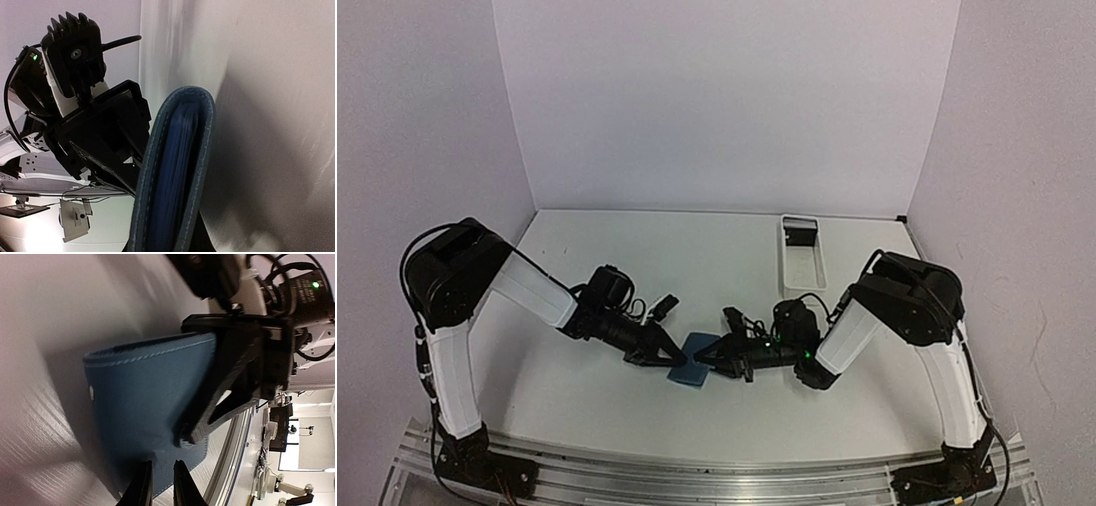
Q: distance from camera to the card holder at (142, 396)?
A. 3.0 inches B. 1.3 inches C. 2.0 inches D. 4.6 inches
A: A
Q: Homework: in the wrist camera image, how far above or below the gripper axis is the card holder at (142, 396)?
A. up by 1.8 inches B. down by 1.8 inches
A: A
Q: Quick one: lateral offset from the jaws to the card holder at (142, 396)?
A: Left by 0.3 inches
